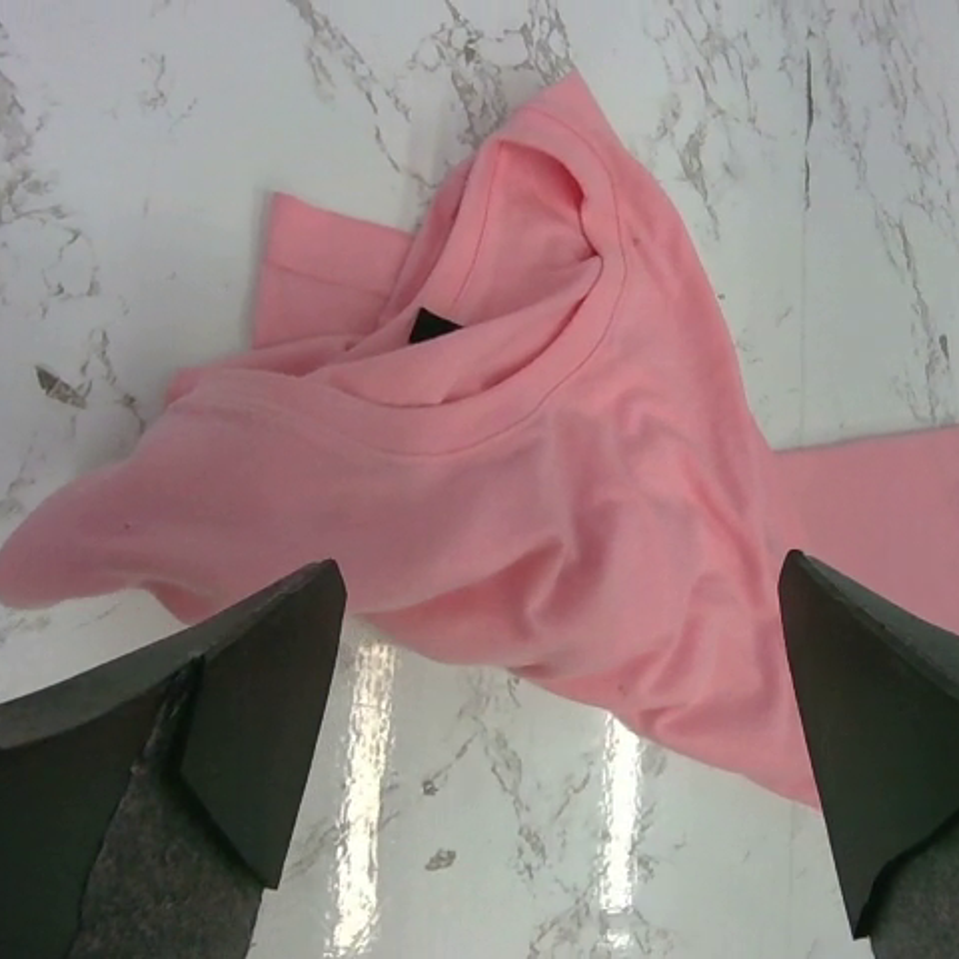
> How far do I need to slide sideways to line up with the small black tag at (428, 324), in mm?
Close to 44 mm left.
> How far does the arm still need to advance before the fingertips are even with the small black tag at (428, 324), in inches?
Close to 5.0 in.
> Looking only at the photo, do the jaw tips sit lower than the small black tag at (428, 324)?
Yep.
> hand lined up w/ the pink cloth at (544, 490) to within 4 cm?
Nope.
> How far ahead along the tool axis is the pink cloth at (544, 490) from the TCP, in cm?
Approx. 8.4 cm.
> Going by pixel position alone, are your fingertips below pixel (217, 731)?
Nope.
